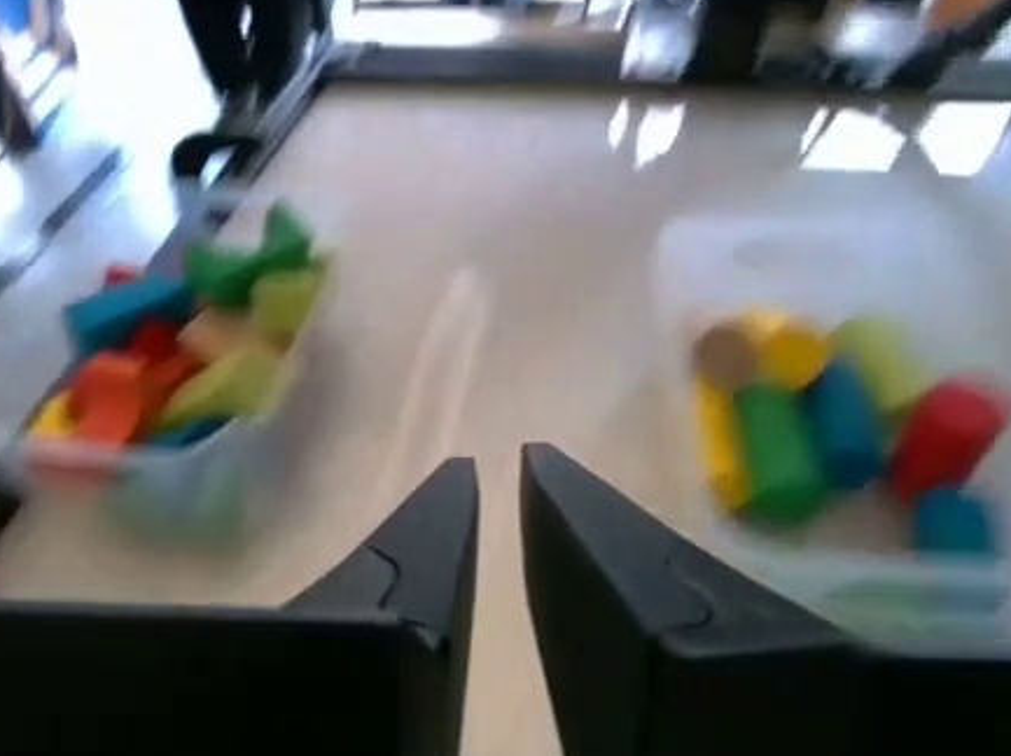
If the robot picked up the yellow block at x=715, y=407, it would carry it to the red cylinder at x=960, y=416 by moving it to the right in the frame.
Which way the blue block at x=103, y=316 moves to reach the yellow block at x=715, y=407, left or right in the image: right.
